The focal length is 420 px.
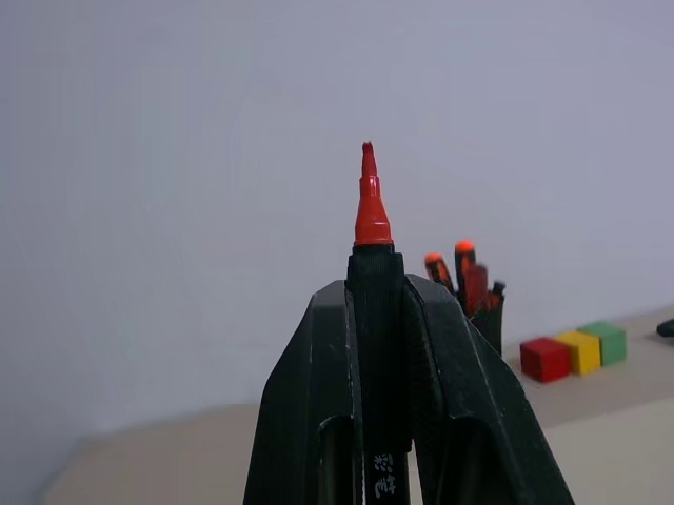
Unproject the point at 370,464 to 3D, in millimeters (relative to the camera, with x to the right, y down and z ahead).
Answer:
(7, 43, 85)

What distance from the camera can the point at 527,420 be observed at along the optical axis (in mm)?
60

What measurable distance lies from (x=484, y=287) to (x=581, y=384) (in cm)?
16.8

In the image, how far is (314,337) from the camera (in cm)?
7.2

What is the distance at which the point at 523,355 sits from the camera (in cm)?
52.9

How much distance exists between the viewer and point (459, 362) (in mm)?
65

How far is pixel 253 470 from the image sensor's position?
0.187 ft

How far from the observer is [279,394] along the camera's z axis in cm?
6.5

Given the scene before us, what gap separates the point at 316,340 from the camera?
7.1cm

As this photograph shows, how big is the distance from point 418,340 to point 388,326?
1.6 cm

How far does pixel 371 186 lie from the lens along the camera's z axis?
10.0 centimetres

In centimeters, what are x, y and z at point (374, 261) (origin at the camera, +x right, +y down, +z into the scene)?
(0.8, 0.2, 9.3)

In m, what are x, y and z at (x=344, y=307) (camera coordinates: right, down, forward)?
(0.001, 0.010, 0.080)

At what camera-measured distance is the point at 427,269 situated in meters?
0.518
